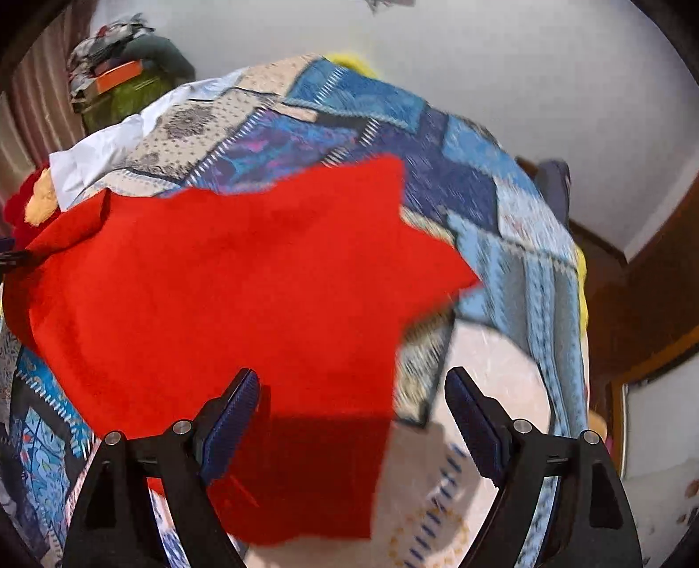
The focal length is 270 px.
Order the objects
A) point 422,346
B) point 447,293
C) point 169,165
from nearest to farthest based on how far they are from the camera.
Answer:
point 447,293 < point 422,346 < point 169,165

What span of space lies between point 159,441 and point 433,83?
4.499 ft

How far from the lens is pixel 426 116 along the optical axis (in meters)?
0.417

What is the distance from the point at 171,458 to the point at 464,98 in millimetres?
1400

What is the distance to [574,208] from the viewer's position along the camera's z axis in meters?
1.176

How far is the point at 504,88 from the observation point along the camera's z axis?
834 millimetres

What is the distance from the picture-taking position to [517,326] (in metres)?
0.205

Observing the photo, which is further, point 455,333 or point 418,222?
point 418,222

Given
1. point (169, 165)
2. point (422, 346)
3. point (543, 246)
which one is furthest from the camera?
point (169, 165)

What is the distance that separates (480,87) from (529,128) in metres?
0.316

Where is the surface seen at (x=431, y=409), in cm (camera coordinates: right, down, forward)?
(5.5, 8.3, 16.2)

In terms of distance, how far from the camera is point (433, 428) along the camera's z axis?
155 mm

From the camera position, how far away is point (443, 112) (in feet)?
1.409

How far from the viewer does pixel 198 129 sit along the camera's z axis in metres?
0.364

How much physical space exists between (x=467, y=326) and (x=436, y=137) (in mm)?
370

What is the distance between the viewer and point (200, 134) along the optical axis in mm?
361

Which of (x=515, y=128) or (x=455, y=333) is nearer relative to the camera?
(x=455, y=333)

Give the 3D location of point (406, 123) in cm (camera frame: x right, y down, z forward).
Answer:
(9.8, -28.3, 40.9)

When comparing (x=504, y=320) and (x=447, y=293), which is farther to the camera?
(x=504, y=320)

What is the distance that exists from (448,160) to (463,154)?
0.246 feet

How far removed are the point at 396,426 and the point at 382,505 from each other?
2.22 inches

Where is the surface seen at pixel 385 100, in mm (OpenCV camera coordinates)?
(67, -350, 426)

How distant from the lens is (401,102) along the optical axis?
425 mm
